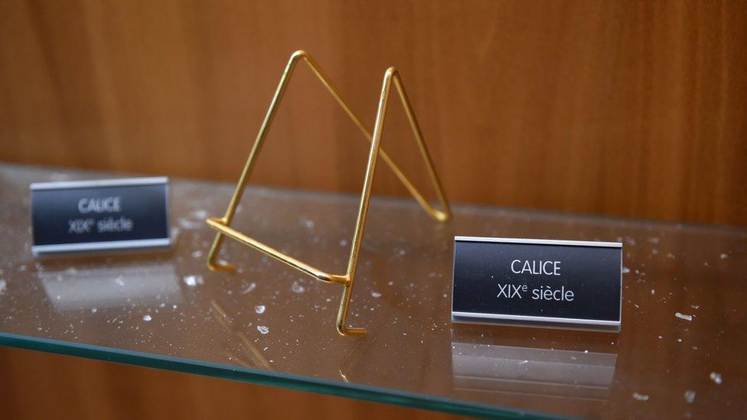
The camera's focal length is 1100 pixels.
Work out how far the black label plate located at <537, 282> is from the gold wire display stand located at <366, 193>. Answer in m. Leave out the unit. 0.080
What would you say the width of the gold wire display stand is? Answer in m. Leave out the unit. 0.090
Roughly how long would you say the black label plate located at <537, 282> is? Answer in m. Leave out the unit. 0.070
